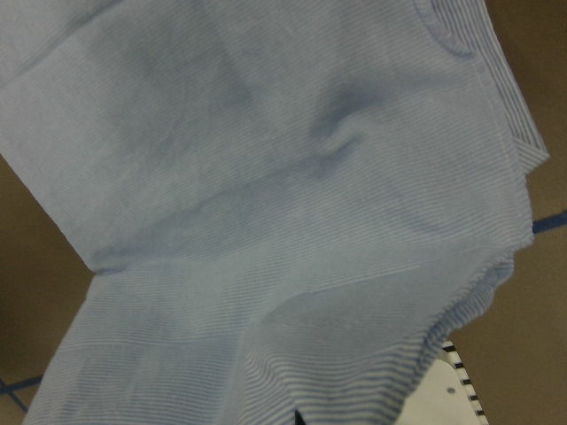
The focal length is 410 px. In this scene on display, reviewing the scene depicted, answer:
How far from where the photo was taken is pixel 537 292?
1.026 feet

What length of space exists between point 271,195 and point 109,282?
0.580ft

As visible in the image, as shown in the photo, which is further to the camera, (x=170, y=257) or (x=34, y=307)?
(x=34, y=307)

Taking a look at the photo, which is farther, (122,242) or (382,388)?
(122,242)

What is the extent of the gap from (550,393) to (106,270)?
399 millimetres

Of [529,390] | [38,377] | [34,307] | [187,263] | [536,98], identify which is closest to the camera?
[536,98]

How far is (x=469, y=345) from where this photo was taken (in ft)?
1.130

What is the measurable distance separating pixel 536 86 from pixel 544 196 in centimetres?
7.6

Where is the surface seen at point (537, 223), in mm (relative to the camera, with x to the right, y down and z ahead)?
(180, 9, 291)

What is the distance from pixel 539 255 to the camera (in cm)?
30.0

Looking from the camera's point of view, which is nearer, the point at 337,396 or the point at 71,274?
the point at 337,396

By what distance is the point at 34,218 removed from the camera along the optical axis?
14.86 inches

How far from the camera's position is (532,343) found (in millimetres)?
332

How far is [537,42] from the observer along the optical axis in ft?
0.800

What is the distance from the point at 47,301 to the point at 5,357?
12.7cm

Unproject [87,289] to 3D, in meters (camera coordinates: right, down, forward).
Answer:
(-0.193, 0.076, 0.400)

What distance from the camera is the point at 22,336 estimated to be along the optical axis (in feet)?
1.491

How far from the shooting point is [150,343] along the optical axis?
1.003ft

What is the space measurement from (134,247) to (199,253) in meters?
0.061

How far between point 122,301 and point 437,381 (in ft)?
0.918

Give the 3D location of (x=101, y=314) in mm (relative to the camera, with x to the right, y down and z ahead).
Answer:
(-148, 84, 331)

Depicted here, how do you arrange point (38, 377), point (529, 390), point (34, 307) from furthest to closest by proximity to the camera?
1. point (38, 377)
2. point (34, 307)
3. point (529, 390)

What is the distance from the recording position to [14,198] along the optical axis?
0.374 meters
